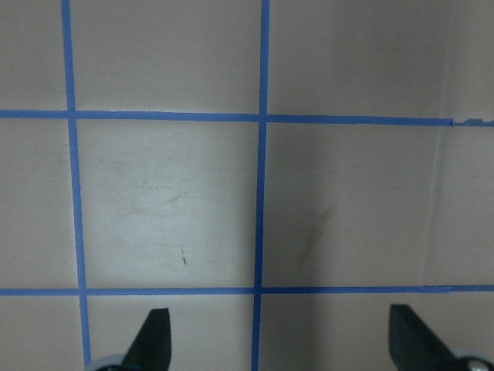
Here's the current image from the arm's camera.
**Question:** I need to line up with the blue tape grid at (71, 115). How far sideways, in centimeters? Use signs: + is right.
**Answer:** -23.9

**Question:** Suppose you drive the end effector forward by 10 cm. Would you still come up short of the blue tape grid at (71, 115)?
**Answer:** Yep.

